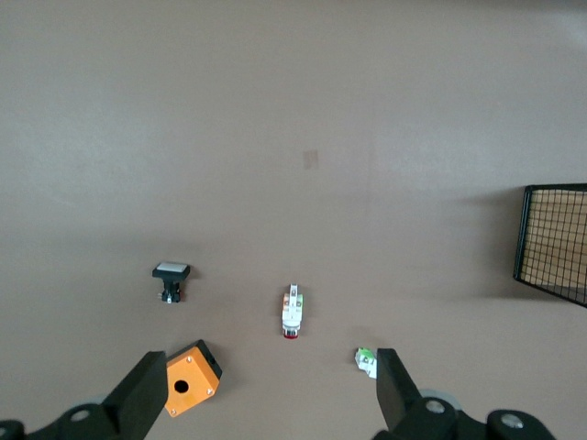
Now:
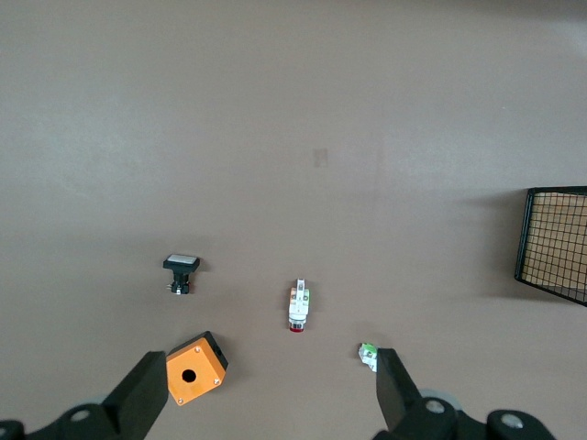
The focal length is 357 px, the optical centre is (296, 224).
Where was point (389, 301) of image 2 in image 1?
[385, 304]
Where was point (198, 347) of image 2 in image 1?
[190, 357]
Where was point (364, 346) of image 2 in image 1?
[360, 352]
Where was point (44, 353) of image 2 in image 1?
[34, 366]
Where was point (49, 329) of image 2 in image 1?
[39, 341]
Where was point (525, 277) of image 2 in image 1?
[524, 277]
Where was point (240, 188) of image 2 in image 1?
[229, 193]
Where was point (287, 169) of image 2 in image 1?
[277, 172]
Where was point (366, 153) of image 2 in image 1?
[357, 154]
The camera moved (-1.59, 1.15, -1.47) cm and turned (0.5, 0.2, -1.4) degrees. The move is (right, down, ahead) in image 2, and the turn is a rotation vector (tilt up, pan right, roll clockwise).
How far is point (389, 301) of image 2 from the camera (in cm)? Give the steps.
Same point in image 1: (385, 304)
Lens distortion: small
Corrected for the turn = (385, 304) rotated by (-0.5, -0.2, 1.4) degrees = (382, 309)
Shift in y = 309 − 301 = 8 px, too small to triangulate
Depth ≈ 59.7 cm
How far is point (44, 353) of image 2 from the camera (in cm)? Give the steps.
Same point in image 1: (34, 366)
Lens distortion: small
Corrected for the turn = (34, 366) rotated by (-0.5, -0.2, 1.4) degrees = (28, 363)
Shift in x = 28 − 44 = -16 px
Pixels from centre = 28 − 296 = -268 px
Depth = (focal length × move right − pixels from centre × move ahead) / shift = (357 × (-1.59) − (-268) × (-1.47)) / (-16) = (-567.63 − 393.96) / (-16) = -961.59 / (-16) = 60.1 cm
